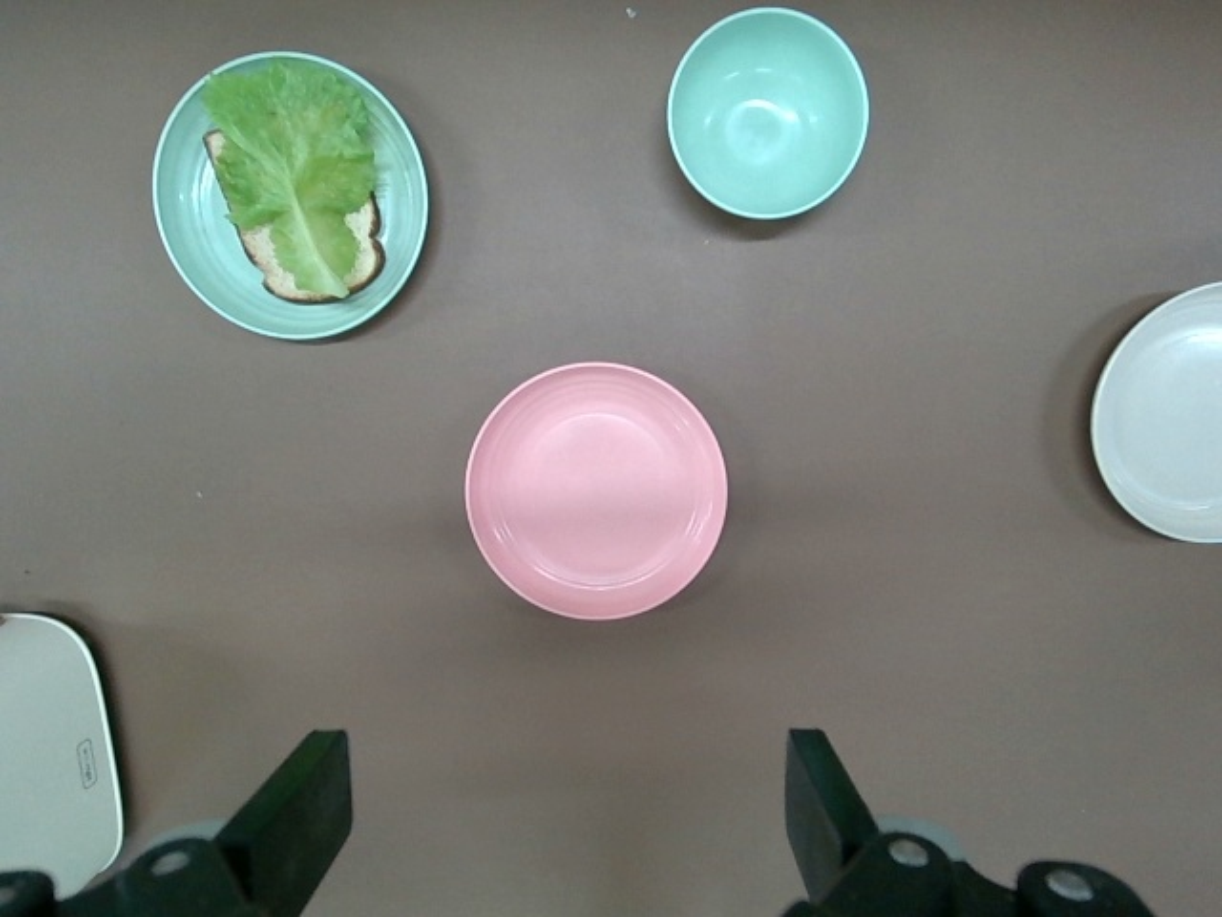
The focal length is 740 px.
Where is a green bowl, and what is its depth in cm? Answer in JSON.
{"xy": [770, 100], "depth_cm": 52.6}
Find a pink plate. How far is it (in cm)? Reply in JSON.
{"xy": [596, 469], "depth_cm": 57.9}
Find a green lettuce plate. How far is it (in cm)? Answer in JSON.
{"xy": [197, 230], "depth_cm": 54.6}
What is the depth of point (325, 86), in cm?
52.1
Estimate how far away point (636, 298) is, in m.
0.564
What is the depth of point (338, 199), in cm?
53.3
